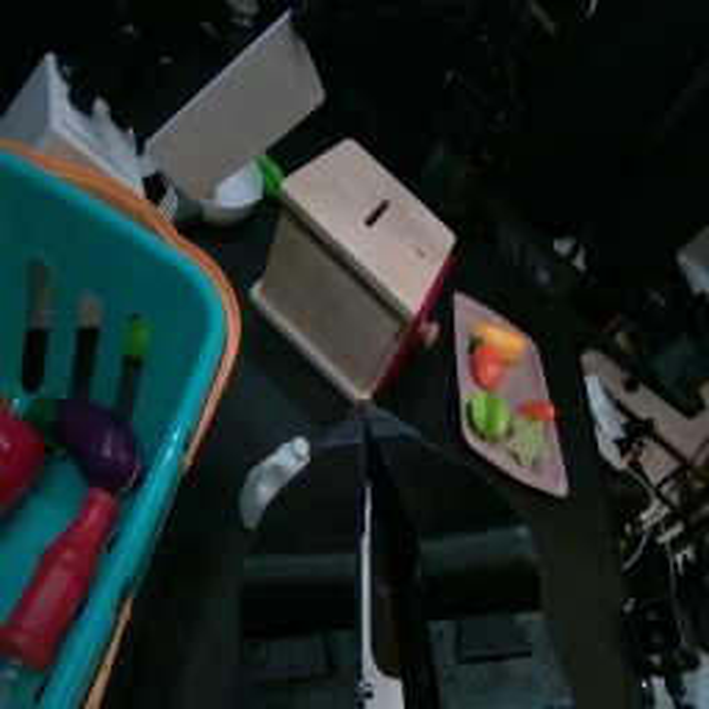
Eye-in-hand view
Which of these two is further from the camera: the spot at pixel <679, 67>, the spot at pixel <569, 286>? the spot at pixel <569, 286>
Looking from the camera, how much further away is the spot at pixel <292, 383> than the spot at pixel <23, 430>? 15.5 cm
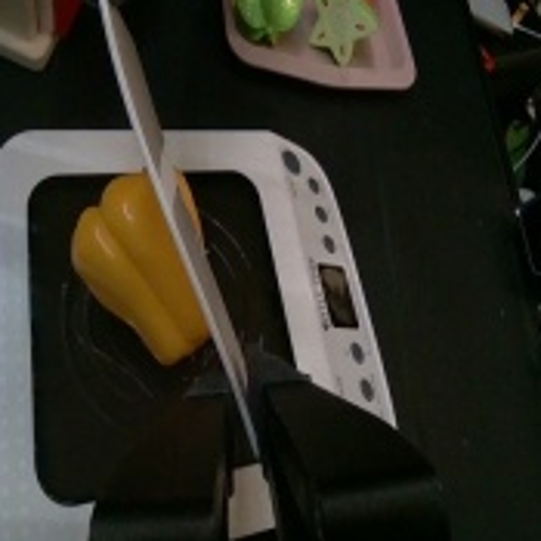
Which of these two is further from the camera: the pink tray @ <301, 60>, the spot at pixel <520, 384>? the pink tray @ <301, 60>
Looking from the camera, how much further away is the spot at pixel <459, 177> than the spot at pixel <363, 372>? 9.9 cm
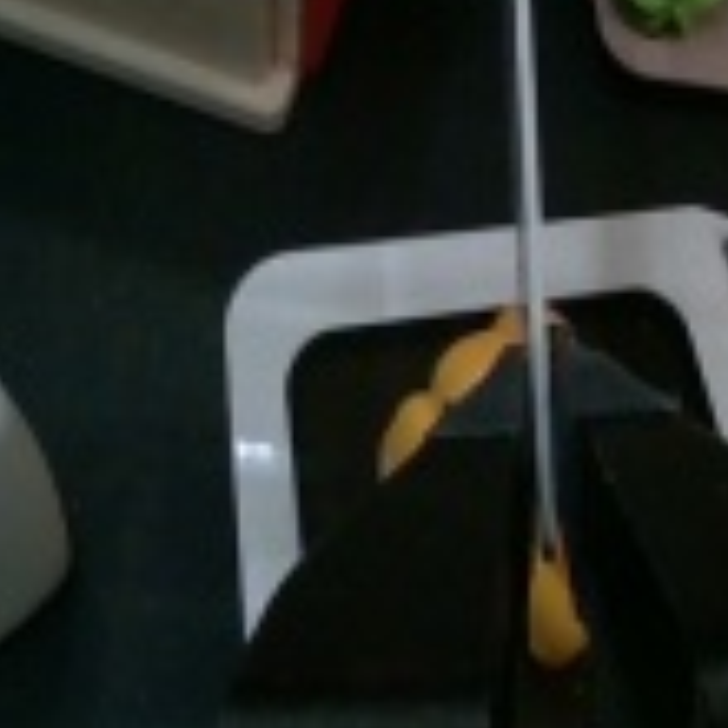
Which of these two is further from the camera: the white tray @ <360, 367>, the spot at pixel <618, 148>? the spot at pixel <618, 148>
Looking from the camera, how much further away is the spot at pixel <115, 347> than the spot at pixel <354, 433>? 4.0 cm
